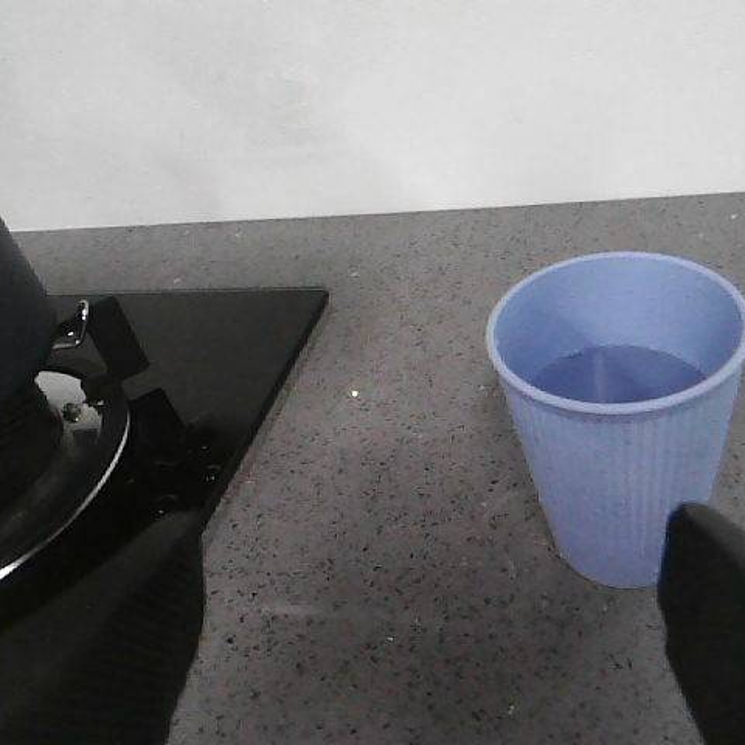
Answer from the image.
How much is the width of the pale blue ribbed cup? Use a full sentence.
Width-wise, the pale blue ribbed cup comes in at 7.7 cm.
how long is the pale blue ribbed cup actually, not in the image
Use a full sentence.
The estimate for the length of the pale blue ribbed cup is 11.8 cm.
